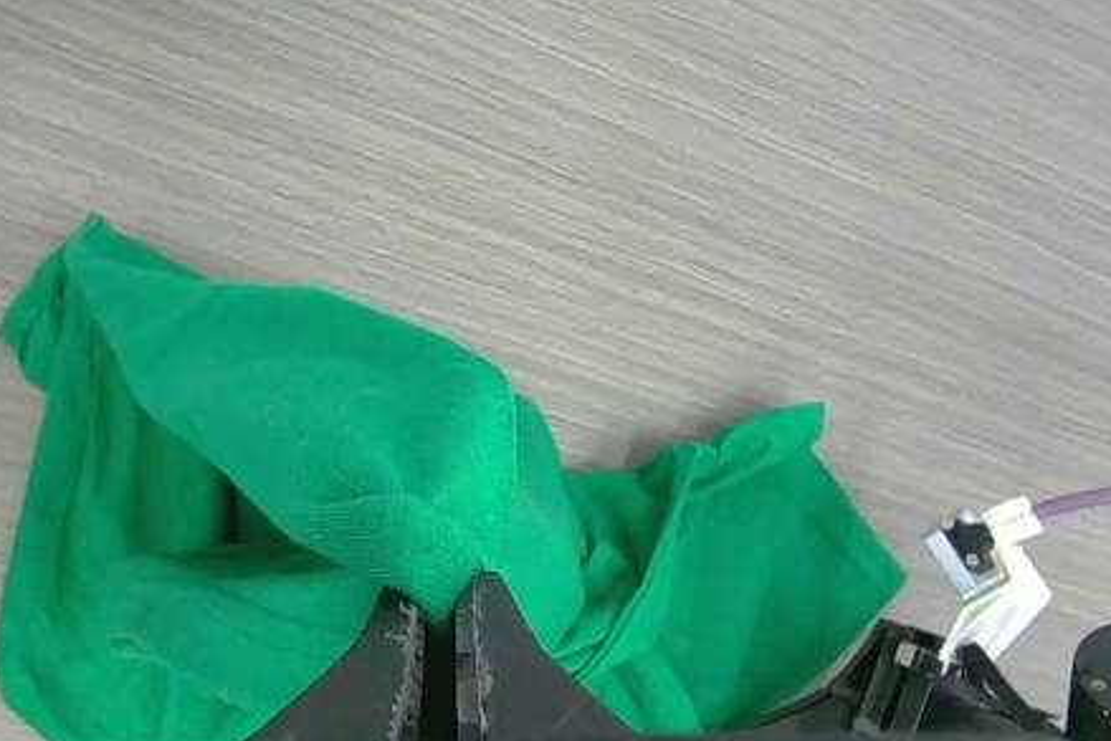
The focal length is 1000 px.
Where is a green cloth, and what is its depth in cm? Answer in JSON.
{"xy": [213, 502], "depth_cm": 44.2}
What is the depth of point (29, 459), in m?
0.437
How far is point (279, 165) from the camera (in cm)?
48.3
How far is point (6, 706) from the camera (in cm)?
42.5
